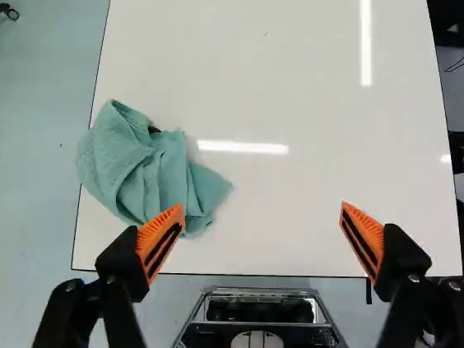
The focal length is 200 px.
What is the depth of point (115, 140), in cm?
23.9
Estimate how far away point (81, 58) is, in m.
1.194
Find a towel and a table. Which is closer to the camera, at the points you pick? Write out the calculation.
Towel: pixel (136, 165), depth ≈ 25.5 cm
Table: pixel (301, 124), depth ≈ 32.3 cm
Depths: 25.5 < 32.3
Answer: towel
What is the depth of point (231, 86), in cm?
33.2
